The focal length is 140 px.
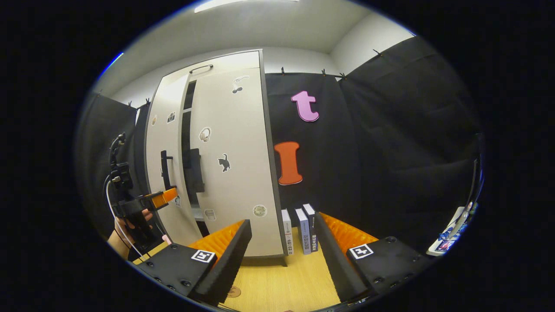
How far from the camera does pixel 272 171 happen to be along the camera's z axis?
41.8 centimetres

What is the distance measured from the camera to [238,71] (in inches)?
16.73

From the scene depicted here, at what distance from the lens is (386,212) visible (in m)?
0.712

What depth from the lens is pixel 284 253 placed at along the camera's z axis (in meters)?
0.422

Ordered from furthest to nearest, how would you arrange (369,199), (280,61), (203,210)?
(280,61)
(369,199)
(203,210)

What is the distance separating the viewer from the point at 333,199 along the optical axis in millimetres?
967

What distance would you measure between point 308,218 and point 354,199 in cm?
60.1

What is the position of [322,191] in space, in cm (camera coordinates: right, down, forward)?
(33.2, 27.1, 96.4)

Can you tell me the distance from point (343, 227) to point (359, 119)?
3.534 ft

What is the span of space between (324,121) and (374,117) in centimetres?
39.1

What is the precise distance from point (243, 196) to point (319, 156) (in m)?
0.711

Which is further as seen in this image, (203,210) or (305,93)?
(305,93)

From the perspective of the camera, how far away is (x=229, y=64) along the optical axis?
16.80 inches

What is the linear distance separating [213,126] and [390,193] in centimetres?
110.2

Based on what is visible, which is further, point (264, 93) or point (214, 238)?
point (264, 93)

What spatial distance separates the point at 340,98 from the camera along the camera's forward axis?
3.214 feet

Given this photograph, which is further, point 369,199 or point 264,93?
point 369,199

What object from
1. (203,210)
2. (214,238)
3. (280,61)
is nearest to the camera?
(214,238)

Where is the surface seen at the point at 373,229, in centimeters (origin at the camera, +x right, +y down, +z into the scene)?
(78.1, 64.2, 79.2)

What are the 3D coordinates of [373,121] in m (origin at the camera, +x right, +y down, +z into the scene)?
(0.684, -0.313, 0.792)

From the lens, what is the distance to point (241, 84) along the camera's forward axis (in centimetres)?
42.1

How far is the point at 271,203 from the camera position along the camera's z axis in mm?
415

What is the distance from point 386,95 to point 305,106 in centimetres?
63.2
